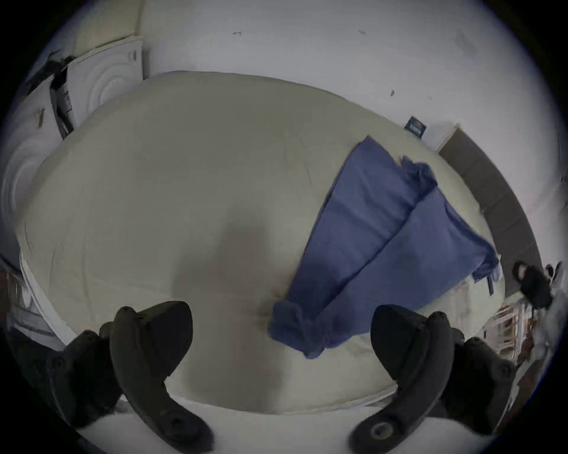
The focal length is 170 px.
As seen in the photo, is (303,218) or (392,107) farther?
(392,107)

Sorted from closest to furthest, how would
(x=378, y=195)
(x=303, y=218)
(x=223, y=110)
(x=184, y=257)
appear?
(x=184, y=257) < (x=303, y=218) < (x=378, y=195) < (x=223, y=110)

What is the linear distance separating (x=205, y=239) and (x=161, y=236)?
5.5 centimetres

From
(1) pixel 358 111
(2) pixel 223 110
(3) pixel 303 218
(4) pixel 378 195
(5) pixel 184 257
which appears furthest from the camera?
(1) pixel 358 111

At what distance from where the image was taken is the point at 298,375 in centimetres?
12.8

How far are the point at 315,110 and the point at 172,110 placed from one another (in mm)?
427

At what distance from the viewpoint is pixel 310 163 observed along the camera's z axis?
270 millimetres

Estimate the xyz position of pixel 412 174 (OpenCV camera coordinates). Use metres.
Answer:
(0.324, -0.135, 0.332)

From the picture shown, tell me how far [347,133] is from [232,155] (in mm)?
332

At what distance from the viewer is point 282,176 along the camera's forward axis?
9.39 inches

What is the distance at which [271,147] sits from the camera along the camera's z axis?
0.273 metres

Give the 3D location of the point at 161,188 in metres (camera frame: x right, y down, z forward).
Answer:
(-0.166, -0.053, 0.184)

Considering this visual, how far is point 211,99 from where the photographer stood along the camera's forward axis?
1.187ft

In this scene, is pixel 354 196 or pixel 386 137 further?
pixel 386 137

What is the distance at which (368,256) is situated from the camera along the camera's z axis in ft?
0.627

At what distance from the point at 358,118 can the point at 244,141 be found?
0.532 m

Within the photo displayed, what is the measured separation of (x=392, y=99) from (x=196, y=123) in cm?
113.5

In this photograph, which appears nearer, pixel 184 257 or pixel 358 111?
pixel 184 257

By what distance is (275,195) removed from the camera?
0.216m

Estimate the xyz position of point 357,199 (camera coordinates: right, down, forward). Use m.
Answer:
(0.111, -0.043, 0.236)

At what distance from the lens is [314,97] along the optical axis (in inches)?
22.59

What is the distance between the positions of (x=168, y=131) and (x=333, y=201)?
0.343 metres

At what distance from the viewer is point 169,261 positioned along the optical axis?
146mm
